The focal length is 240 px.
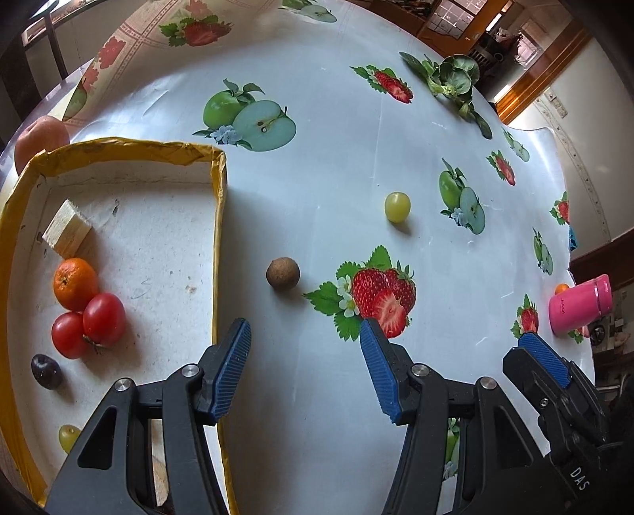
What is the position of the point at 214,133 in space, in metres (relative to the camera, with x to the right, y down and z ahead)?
(-0.080, -0.111, 0.183)

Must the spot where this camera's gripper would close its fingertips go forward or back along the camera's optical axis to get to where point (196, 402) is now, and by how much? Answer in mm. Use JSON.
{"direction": "back", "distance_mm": 65}

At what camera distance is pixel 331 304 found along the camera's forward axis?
0.168 meters

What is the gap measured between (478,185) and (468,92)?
0.181 m

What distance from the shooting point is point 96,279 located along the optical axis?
117 mm

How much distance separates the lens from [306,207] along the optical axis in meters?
0.186

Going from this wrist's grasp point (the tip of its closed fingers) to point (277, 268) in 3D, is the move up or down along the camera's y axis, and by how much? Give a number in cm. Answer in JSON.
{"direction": "up", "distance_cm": 3.0}

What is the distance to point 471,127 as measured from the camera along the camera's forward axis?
29.3 centimetres

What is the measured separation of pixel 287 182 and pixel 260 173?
0.92 inches

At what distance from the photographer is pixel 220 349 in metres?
0.092

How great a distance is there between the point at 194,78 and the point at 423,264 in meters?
0.296

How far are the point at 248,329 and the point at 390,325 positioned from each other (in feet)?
0.366

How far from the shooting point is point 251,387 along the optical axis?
5.36 inches

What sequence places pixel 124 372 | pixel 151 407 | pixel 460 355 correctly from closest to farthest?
pixel 151 407
pixel 124 372
pixel 460 355

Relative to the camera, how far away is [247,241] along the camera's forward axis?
0.166 m

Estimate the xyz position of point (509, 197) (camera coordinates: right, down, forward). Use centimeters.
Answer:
(33.1, -10.2, 28.2)

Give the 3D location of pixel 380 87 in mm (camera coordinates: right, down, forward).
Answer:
(92, -210, 232)

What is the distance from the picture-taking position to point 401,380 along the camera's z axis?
0.234 feet

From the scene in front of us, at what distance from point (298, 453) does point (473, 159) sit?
39.6 centimetres

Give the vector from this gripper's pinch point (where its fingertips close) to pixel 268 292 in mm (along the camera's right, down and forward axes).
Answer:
(-24, -13, 29)

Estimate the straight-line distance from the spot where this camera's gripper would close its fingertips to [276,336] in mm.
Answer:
32

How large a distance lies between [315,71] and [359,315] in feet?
0.832

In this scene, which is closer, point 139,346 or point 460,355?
point 139,346

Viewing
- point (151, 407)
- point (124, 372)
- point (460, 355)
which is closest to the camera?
point (151, 407)

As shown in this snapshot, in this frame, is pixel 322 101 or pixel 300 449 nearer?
pixel 300 449

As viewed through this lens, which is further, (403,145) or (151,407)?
(403,145)

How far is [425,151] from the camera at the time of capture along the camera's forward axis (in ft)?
0.767
